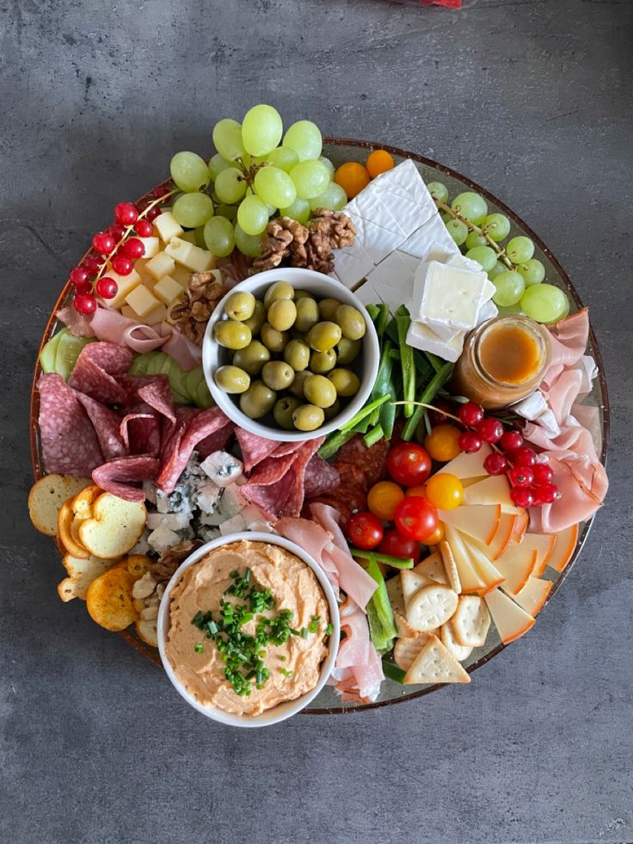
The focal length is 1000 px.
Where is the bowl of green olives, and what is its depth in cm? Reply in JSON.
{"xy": [290, 354], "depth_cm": 58.8}
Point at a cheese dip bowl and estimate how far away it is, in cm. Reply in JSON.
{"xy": [233, 633], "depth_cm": 56.4}
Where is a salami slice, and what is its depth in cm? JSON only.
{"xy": [65, 429], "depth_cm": 62.9}
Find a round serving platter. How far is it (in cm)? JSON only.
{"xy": [597, 400], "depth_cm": 65.0}
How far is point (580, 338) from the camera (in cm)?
63.5
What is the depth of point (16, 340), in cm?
71.1
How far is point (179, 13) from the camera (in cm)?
72.4
